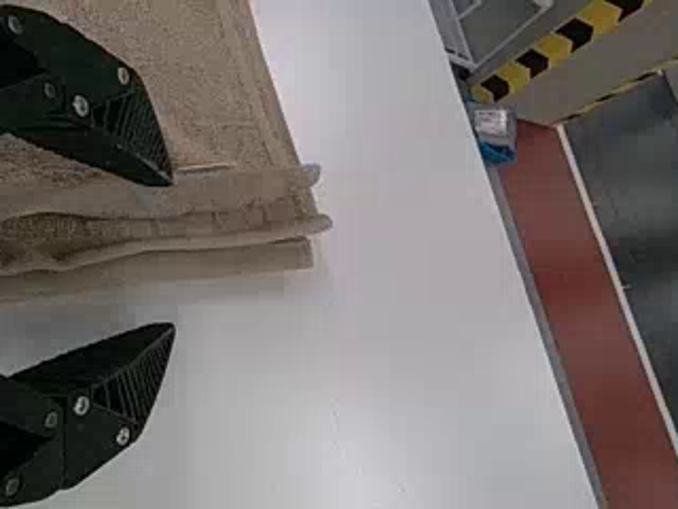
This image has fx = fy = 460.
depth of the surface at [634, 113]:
4.08 m
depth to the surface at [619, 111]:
3.82 m
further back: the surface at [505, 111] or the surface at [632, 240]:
the surface at [632, 240]
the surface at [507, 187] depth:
2.18 m
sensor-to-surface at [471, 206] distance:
0.39 m
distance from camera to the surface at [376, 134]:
0.34 m
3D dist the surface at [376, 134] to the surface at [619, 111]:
4.33 m
